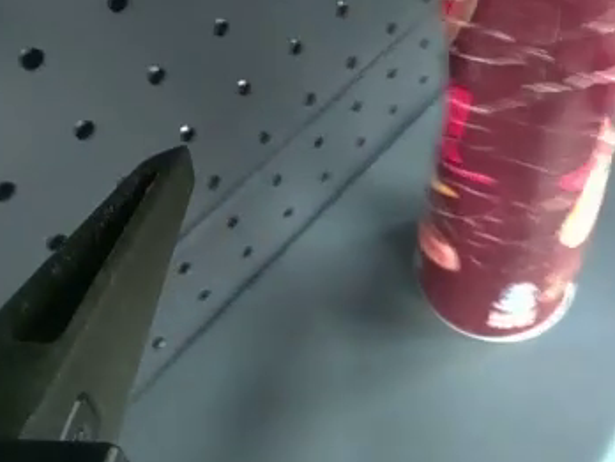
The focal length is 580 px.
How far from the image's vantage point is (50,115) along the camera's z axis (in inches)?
5.97

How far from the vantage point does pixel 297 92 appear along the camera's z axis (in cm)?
21.8

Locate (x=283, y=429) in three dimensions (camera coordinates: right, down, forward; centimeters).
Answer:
(-0.8, 7.5, 22.6)

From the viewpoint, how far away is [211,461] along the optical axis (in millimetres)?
224

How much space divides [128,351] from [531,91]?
3.73 inches

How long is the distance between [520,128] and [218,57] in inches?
3.78

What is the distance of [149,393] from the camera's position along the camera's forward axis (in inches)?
9.46

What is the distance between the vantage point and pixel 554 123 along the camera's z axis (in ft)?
0.415

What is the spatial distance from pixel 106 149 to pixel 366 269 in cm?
12.5

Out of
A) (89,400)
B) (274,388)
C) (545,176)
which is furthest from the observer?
(274,388)

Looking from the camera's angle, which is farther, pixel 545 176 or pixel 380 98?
pixel 380 98

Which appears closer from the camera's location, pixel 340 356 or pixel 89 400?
pixel 89 400

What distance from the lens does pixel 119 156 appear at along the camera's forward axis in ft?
0.570

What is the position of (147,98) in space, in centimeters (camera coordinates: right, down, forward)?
(-4.5, -3.8, 16.9)

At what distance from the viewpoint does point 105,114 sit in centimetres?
16.3

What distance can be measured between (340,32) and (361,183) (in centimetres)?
8.2

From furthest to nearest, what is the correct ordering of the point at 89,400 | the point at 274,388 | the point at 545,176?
the point at 274,388, the point at 545,176, the point at 89,400

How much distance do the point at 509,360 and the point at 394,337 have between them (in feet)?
0.152

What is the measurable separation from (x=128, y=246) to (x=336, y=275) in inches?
6.48

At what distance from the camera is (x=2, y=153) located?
14.8 centimetres

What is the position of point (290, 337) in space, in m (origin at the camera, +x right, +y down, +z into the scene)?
(-0.006, 0.043, 0.244)

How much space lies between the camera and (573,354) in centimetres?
22.1

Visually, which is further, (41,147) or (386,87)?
(386,87)
